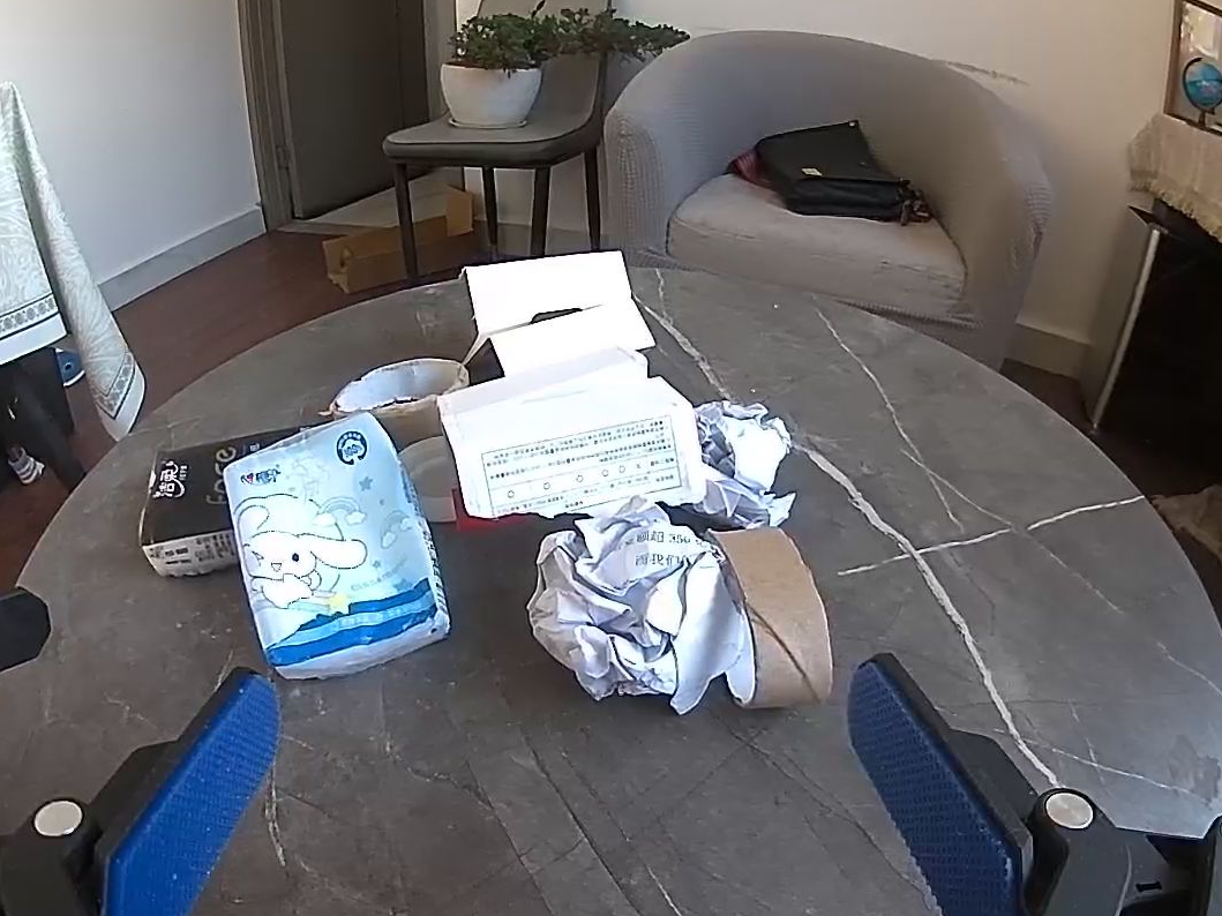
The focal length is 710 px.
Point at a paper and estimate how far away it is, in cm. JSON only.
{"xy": [635, 607], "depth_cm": 17.7}
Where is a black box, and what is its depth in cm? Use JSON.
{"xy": [187, 534], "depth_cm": 21.5}
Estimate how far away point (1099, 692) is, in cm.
17.1
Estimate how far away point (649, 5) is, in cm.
140.3
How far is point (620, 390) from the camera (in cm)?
22.9
